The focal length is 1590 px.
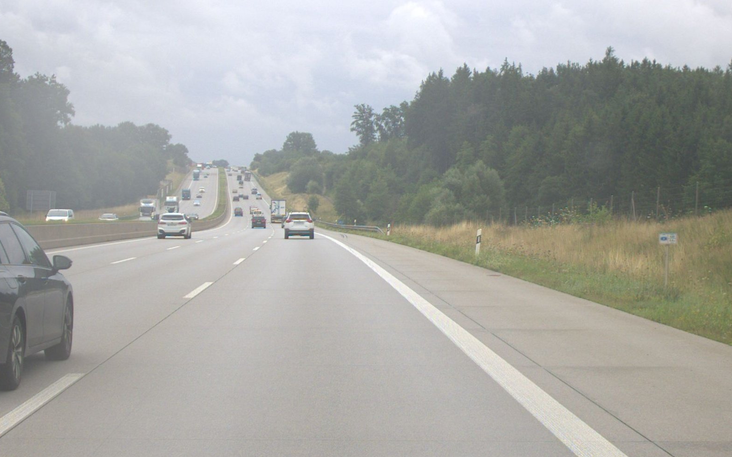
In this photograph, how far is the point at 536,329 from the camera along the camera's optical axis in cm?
2027

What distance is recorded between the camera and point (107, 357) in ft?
53.1

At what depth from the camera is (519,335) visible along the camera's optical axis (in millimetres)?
19438

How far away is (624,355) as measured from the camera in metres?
17.0

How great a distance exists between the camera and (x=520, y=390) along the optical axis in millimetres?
13547

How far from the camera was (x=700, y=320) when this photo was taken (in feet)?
69.0

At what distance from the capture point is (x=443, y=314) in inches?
919

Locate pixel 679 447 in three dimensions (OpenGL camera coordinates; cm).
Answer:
(200, -140, -1022)

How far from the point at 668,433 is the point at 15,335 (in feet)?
16.5

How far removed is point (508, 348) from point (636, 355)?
147cm

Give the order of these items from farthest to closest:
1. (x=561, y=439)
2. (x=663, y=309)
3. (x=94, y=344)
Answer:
1. (x=663, y=309)
2. (x=94, y=344)
3. (x=561, y=439)

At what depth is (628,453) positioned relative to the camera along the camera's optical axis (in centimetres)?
1005

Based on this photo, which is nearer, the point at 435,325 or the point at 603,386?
the point at 603,386

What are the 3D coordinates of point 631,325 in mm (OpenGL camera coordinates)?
(3548, -1284, -21306)

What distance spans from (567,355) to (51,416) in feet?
22.8

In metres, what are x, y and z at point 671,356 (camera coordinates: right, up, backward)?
(3.23, -1.34, -16.92)

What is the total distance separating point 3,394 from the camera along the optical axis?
12835 mm

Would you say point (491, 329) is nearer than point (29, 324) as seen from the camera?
No

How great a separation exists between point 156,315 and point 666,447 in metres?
13.2

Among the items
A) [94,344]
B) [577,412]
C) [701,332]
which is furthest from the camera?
[701,332]

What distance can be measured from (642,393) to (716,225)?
103 ft

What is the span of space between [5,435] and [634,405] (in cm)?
494
